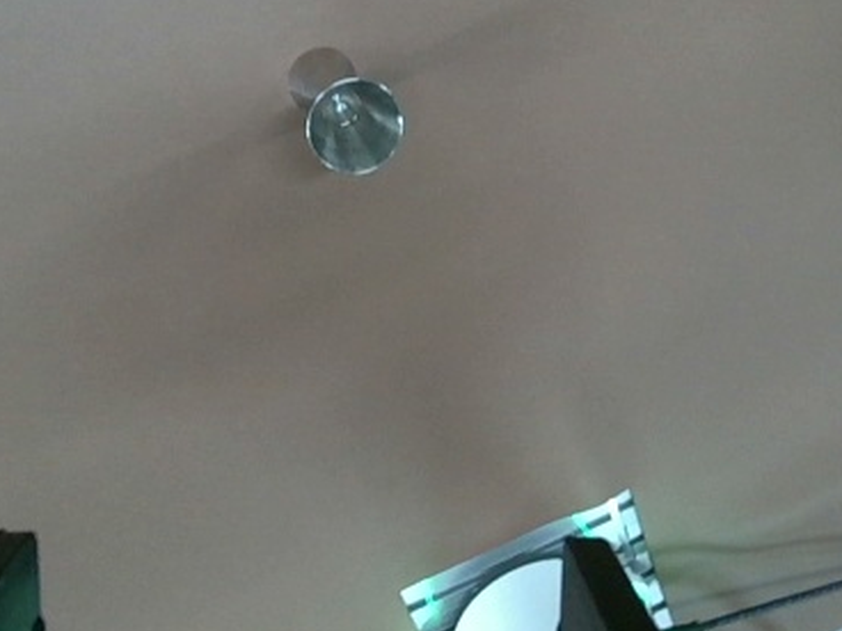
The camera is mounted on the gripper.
The shiny silver jigger is located 29 cm from the end effector's fingertips.
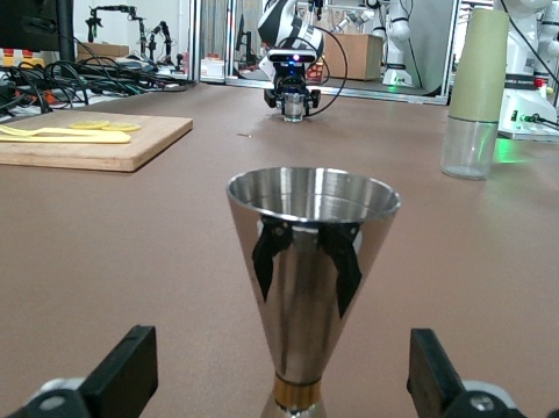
The shiny silver jigger is located 8 cm from the end effector's fingertips.
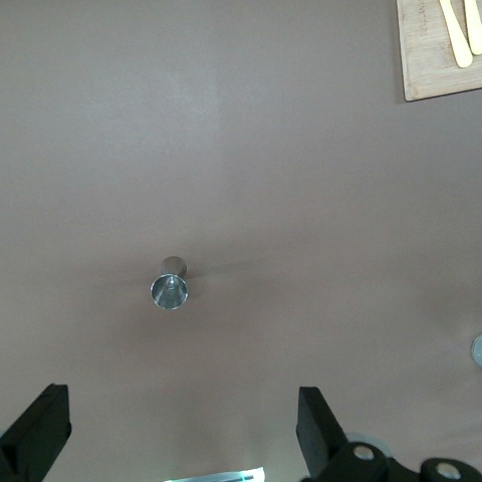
The shiny silver jigger is located 35 cm from the end effector's fingertips.
